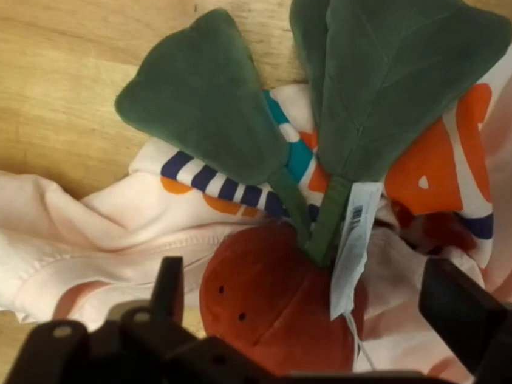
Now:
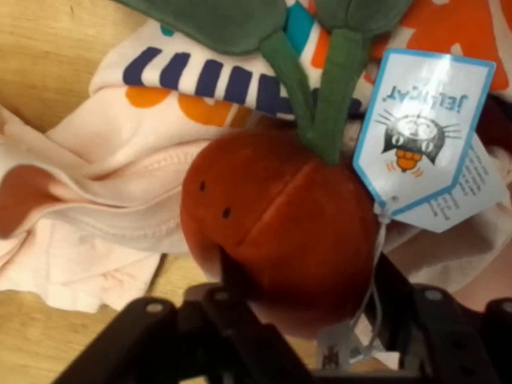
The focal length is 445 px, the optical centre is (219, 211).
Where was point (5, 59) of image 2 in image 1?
[57, 132]
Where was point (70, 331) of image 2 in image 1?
hidden
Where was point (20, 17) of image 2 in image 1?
[72, 100]
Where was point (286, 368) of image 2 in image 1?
on the gripper
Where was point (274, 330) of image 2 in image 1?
on the gripper
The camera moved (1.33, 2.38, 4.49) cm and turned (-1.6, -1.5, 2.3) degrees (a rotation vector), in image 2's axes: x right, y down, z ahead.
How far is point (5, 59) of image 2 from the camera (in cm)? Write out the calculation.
Match in image 1: (57, 132)
Lens distortion: small
Corrected for the turn = (57, 132) rotated by (1.6, 1.5, -2.3) degrees = (66, 126)
Disparity in y = 126 - 59 = 67 px
Pixels from centre = 126 - 211 = -85 px
Depth = (focal length * move down - pixels from centre * move ahead) / disparity = (445 * 2.38 - (-85) * 4.49) / 67 = (1059.1 - (-381.65)) / 67 = 1440.75 / 67 = 21.5 cm
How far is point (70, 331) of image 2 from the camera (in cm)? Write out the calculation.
Match in image 1: hidden, so can't triangulate
Depth by eye ~ 26.4 cm
